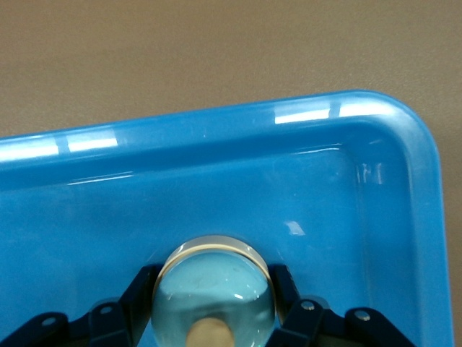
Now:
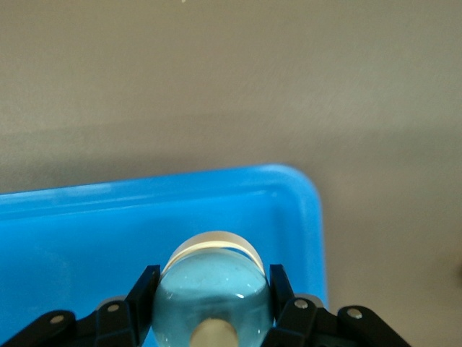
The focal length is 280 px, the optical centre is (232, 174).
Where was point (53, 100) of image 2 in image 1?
[17, 20]
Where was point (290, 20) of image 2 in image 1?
out of view
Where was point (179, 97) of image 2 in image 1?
[202, 10]
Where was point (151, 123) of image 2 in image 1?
[162, 52]
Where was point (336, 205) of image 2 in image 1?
[442, 172]
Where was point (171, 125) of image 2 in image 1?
[191, 53]
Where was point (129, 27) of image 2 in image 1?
out of view
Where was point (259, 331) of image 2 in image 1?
moved
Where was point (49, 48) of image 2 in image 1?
out of view
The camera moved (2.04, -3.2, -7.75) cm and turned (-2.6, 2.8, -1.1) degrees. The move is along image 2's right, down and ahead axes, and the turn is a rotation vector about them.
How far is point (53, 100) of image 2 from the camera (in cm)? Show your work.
Match in image 1: (17, 20)
Lens distortion: small
Corrected for the turn = (17, 20) rotated by (2.6, -2.8, 1.1) degrees = (-9, -8)
Parallax in y = -8 - 100 = -108 px
Pixels from centre = -8 - 174 = -182 px
Depth = (focal length × move down - pixels from centre × move ahead) / parallax = (280 × (-3.2) - (-182) × (-7.75)) / (-108) = (-896 - 1410.5) / (-108) = -2306.5 / (-108) = 21.4 cm
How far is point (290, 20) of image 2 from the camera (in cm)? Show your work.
Match in image 1: out of view, so can't triangulate
Estimated depth ≈ 21.4 cm
